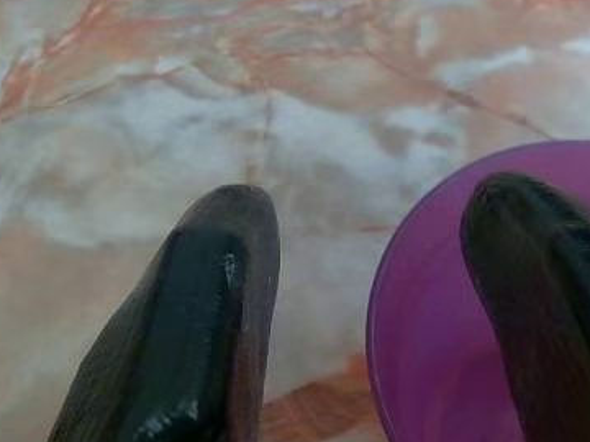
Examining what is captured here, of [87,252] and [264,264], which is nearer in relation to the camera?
[264,264]

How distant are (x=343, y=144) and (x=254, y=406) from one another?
0.154 m

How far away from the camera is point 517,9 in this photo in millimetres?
244

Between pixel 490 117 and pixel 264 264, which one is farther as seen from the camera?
pixel 490 117

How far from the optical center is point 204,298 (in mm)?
68

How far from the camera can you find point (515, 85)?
0.742ft

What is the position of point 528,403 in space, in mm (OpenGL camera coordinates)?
(29, -23, -84)

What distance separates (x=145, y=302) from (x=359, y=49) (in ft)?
0.642

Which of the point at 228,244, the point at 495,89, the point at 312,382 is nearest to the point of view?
the point at 228,244

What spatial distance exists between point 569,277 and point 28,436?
172 millimetres

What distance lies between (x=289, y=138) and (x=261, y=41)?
51 mm

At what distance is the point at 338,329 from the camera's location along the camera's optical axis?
0.193 meters

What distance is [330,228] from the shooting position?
0.210 m

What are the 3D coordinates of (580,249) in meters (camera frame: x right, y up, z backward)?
(0.031, -0.003, -0.072)

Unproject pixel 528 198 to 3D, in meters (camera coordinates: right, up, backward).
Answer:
(0.031, 0.003, -0.087)

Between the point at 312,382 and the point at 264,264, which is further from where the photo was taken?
the point at 312,382

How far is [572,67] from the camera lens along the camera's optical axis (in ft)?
0.741

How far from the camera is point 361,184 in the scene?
216mm

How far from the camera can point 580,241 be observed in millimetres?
74

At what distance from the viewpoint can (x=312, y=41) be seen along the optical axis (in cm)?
25.3

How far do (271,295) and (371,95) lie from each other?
147 millimetres

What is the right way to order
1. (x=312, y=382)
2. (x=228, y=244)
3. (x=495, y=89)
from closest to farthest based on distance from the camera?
(x=228, y=244), (x=312, y=382), (x=495, y=89)

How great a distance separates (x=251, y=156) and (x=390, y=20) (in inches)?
3.13
